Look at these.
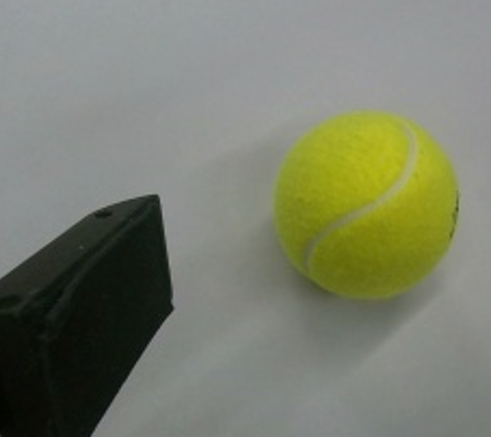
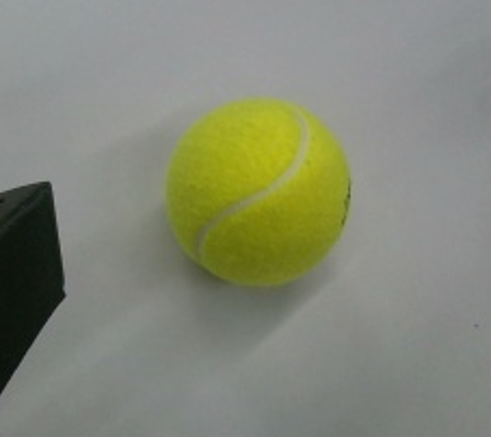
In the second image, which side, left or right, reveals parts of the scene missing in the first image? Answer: Right.
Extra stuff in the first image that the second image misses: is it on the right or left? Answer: Left.
